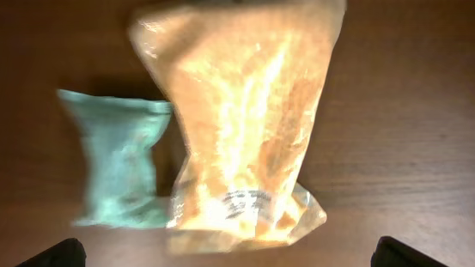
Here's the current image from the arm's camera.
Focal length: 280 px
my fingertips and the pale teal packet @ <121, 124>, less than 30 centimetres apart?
yes
